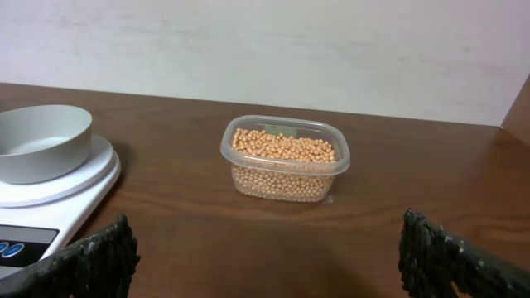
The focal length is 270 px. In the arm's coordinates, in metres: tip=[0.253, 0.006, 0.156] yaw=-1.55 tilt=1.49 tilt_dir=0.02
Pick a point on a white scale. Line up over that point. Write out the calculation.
White scale: at (46, 208)
Where the gripper would land: below the picture
Gap right in the picture ≈ -0.219 m
Gap up in the picture ≈ 0.145 m
Picture right, in the arm's axes = (cos(yaw), sin(yaw)) = (cos(-1.55), sin(-1.55)) = (0.021, -1.000)
Picture up, in the arm's axes = (-sin(yaw), cos(yaw)) = (1.000, 0.021)
Move = gap right · picture right + gap up · picture up = -0.219 · (0.021, -1.000) + 0.145 · (1.000, 0.021) = (0.140, 0.222) m
Target = tip + move = (0.253, 0.006) + (0.140, 0.222) = (0.393, 0.228) m
Length of the move = √(0.140² + 0.222²) = 0.262 m
Lined up before the move (within 0.02 m)? 0.262 ≥ 0.02, so no
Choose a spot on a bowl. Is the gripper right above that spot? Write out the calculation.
Bowl: at (45, 131)
Where the gripper would land: below the picture
Gap right in the picture ≈ -0.277 m
Gap up in the picture ≈ 0.242 m
Picture right, in the arm's axes = (cos(yaw), sin(yaw)) = (cos(-1.55), sin(-1.55)) = (0.021, -1.000)
Picture up, in the arm's axes = (-sin(yaw), cos(yaw)) = (1.000, 0.021)
Move = gap right · picture right + gap up · picture up = -0.277 · (0.021, -1.000) + 0.242 · (1.000, 0.021) = (0.236, 0.282) m
Target = tip + move = (0.253, 0.006) + (0.236, 0.282) = (0.489, 0.288) m
Length of the move = √(0.236² + 0.282²) = 0.368 m
Lined up (within 0.02 m)? 0.368 ≥ 0.02, so no
